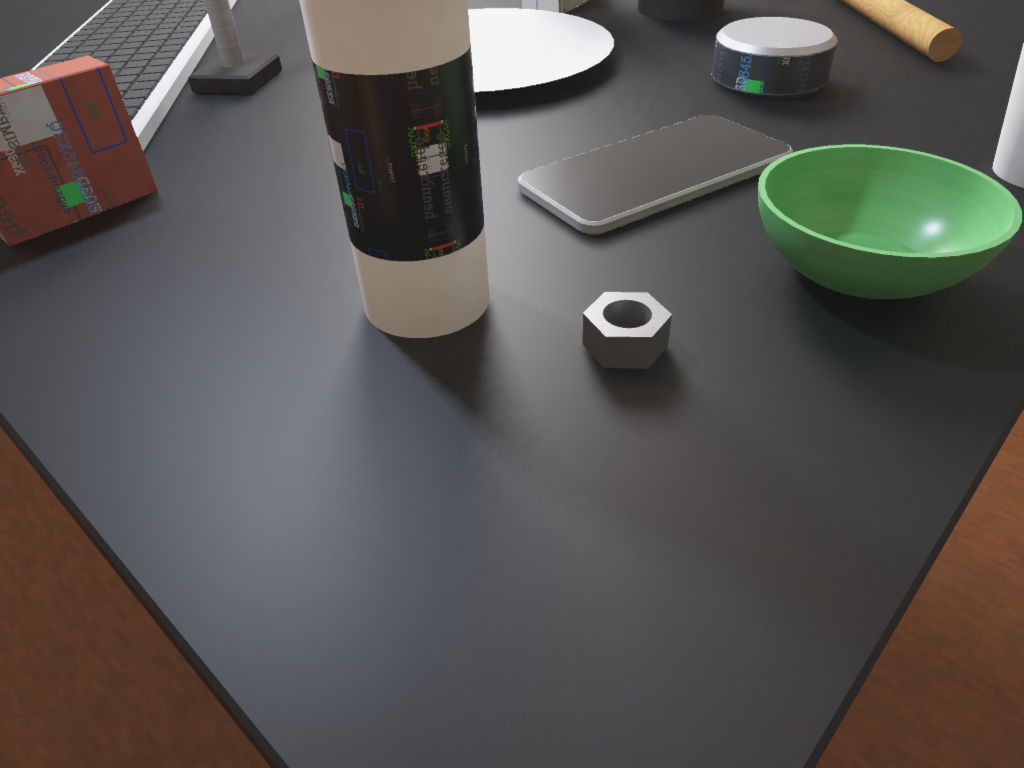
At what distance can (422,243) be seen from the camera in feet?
0.977

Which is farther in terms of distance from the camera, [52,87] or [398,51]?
[52,87]

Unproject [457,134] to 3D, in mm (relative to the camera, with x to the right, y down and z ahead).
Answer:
(-21, -95, 279)

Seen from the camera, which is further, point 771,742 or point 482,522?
point 482,522

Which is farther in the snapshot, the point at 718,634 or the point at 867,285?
the point at 867,285

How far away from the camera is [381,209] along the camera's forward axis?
11.36 inches

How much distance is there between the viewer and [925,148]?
1.495 ft

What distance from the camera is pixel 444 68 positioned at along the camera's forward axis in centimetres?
26.1

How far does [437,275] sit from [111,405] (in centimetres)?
14.6

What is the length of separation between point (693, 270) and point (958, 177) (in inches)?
5.17

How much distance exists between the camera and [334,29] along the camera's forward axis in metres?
0.247

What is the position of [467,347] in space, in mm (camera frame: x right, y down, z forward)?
(-20, -16, 322)

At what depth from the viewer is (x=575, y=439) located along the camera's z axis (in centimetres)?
27.7

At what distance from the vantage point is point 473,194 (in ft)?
0.991

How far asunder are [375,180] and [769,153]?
26.9cm

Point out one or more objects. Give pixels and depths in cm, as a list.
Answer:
- phone (650, 172): 42.8 cm
- can (773, 57): 50.7 cm

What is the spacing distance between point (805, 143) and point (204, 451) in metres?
0.402

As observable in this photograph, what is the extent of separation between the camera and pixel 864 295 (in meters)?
0.321
